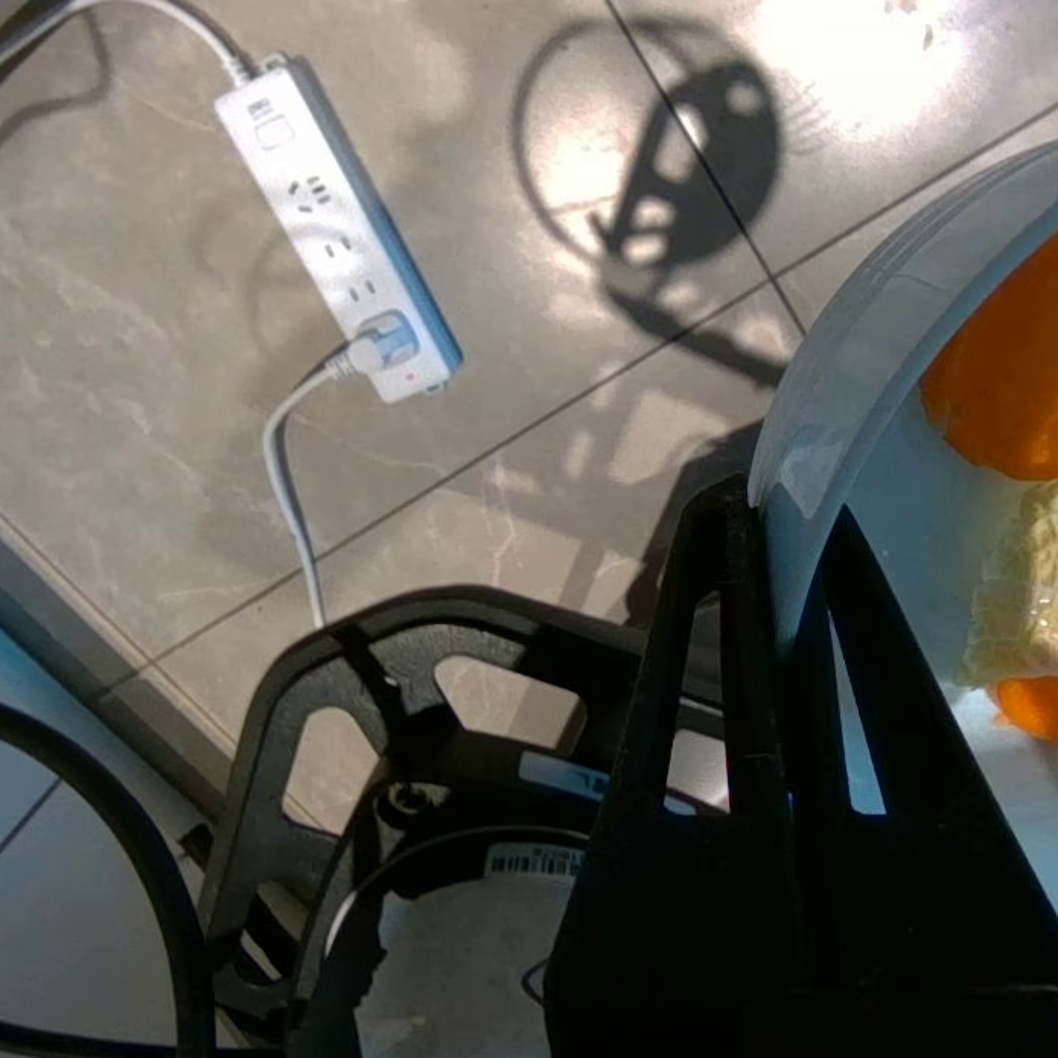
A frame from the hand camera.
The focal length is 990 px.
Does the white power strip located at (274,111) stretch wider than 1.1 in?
Yes.
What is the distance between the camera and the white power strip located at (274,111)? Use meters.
0.588 m.
